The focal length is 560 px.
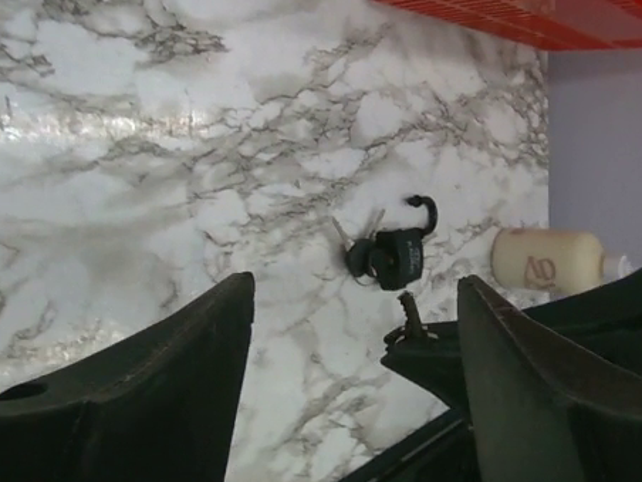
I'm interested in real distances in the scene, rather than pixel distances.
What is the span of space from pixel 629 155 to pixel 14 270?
75.6 centimetres

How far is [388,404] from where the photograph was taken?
568mm

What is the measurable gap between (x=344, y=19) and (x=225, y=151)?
175 mm

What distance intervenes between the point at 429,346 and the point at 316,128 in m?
0.295

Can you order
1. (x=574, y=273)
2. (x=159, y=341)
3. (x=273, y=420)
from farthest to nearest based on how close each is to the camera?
(x=574, y=273), (x=273, y=420), (x=159, y=341)

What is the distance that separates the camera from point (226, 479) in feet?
1.436

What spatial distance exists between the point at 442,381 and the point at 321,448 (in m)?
0.320

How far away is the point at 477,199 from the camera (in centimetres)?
66.2

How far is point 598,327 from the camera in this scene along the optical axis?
20.3 cm

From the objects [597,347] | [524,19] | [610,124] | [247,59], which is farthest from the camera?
[610,124]

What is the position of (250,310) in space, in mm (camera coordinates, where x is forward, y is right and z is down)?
(147, -18, 18)

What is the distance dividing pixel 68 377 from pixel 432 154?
0.542 m

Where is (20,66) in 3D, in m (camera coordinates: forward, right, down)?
(0.317, -0.165, -0.097)

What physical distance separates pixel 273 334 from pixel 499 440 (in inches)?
14.69

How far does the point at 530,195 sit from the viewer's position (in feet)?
2.497

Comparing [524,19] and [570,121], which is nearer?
[524,19]

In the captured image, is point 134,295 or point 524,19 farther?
point 524,19

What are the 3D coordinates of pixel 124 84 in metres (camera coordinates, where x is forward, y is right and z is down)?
(0.358, -0.123, -0.099)

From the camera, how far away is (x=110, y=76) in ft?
1.151

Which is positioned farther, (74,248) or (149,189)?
(149,189)

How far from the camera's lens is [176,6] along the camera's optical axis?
1.232 ft

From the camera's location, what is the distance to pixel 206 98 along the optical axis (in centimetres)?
39.8

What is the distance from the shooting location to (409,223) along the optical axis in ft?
1.871
